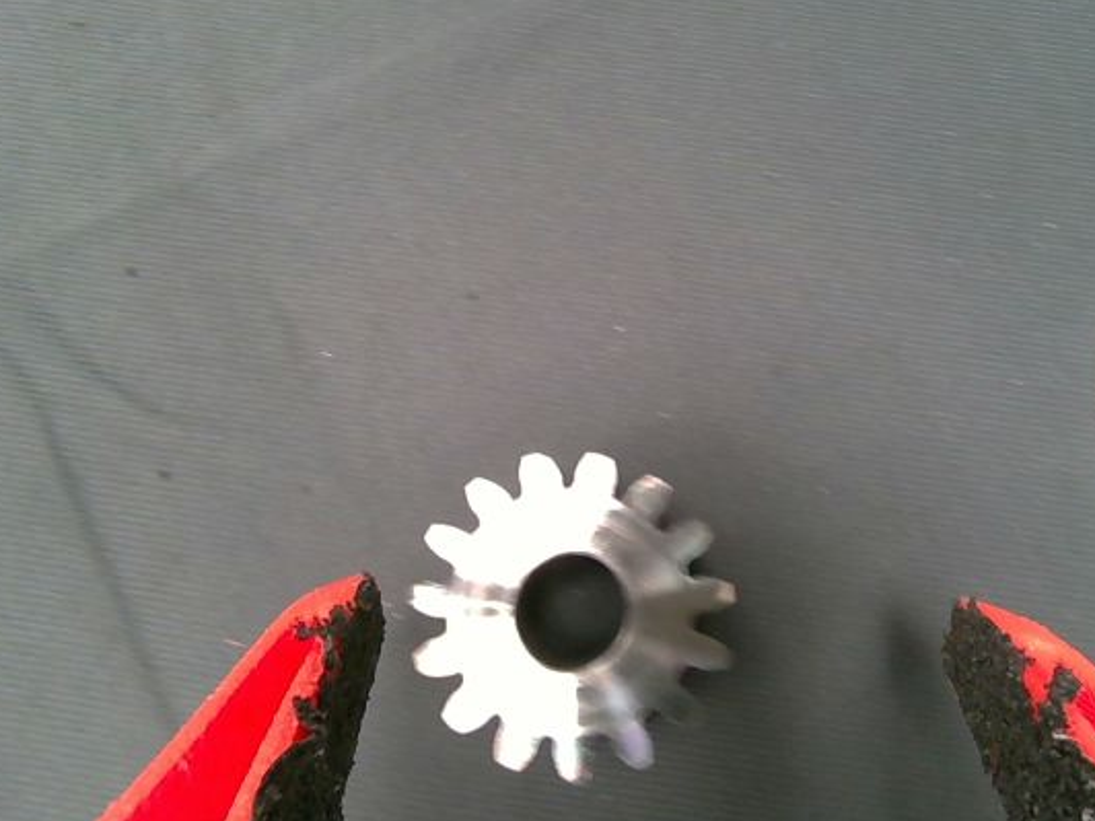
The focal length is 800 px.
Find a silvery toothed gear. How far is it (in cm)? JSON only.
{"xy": [544, 536], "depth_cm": 10.5}
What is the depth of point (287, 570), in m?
0.12
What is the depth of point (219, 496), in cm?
12.7
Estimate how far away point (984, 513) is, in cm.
12.8
